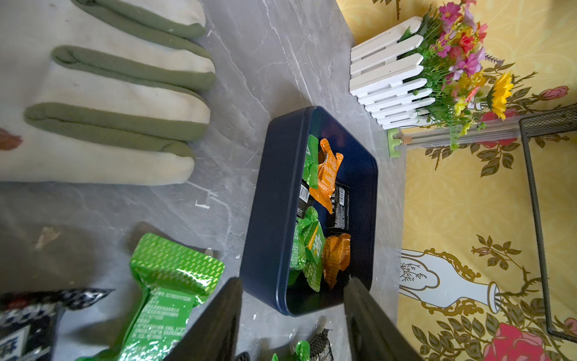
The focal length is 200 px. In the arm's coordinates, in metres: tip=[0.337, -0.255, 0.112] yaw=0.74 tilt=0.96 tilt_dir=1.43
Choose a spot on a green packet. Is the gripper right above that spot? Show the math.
Green packet: pixel (311, 155)
Going straight down, the gripper lands at: (195, 248)
Offset right in the picture ≈ 0.131 m
Offset up in the picture ≈ 0.086 m
Picture right, in the arm's axes = (cos(yaw), sin(yaw)) = (cos(0.74), sin(0.74)) = (0.738, 0.674)
Picture up, in the arm's axes = (-sin(yaw), cos(yaw)) = (-0.674, 0.738)
Move = offset right · picture right + offset up · picture up = 0.131 · (0.738, 0.674) + 0.086 · (-0.674, 0.738) = (0.039, 0.152) m
Target = tip + move = (0.337, -0.255) + (0.039, 0.152) = (0.376, -0.103) m
Distance to move = √(0.039² + 0.152²) = 0.157 m
Lined up (within 0.02 m)? 0.157 ≥ 0.02, so no
